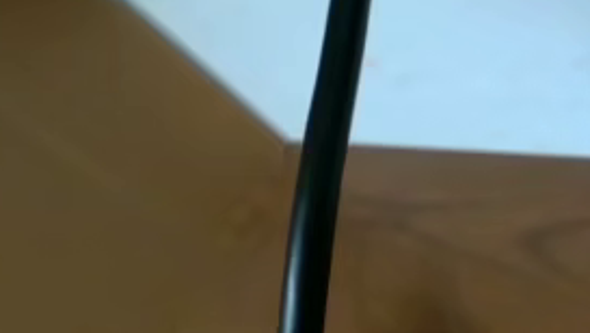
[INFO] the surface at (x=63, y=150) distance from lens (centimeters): 94.3
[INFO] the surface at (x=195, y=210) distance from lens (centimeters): 106.5
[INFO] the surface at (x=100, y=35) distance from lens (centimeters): 96.5
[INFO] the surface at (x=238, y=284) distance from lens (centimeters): 102.3
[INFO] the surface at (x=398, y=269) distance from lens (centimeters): 81.8
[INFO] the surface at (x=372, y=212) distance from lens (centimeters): 91.2
